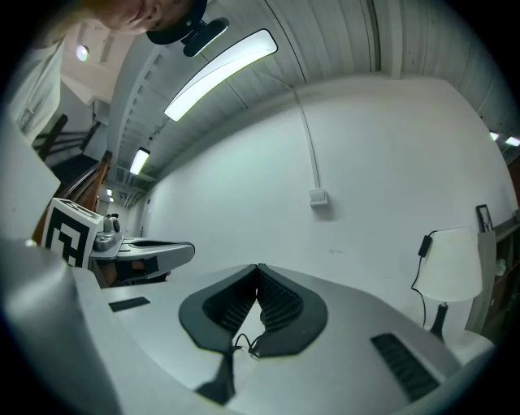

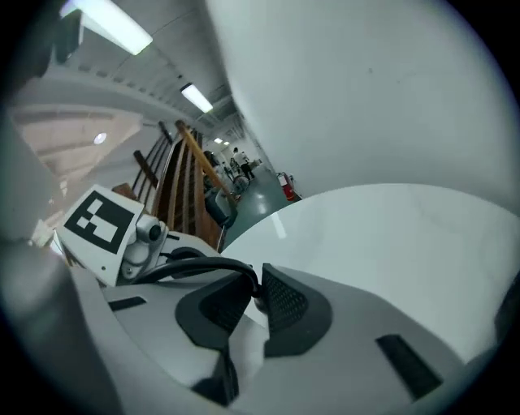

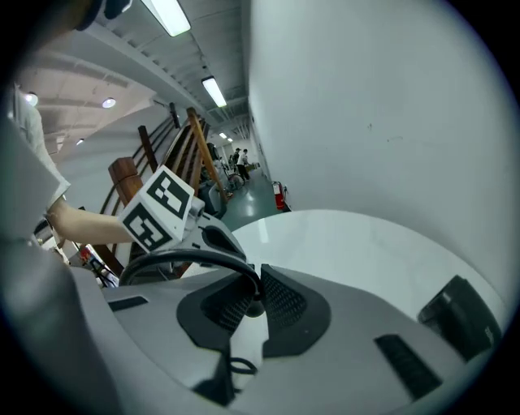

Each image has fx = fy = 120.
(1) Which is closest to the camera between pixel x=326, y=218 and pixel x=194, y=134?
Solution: Pixel x=326, y=218.
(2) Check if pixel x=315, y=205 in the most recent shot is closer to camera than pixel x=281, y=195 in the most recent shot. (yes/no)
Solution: Yes.
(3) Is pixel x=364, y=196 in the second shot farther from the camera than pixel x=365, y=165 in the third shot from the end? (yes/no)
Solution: No.
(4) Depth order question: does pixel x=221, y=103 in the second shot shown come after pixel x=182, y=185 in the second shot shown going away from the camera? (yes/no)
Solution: Yes.
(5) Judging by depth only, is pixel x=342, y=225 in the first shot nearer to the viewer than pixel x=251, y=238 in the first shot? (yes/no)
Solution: Yes.
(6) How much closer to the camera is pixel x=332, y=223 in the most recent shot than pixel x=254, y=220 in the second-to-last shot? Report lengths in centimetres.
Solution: 167.3 cm.
